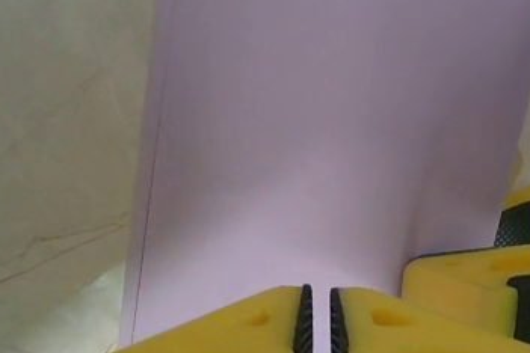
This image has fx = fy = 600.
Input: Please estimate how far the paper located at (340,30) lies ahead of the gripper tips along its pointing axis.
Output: 1.5 inches more.
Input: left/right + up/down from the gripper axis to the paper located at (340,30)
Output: It's 0.2 inches right and 1.3 inches up in the gripper's frame.
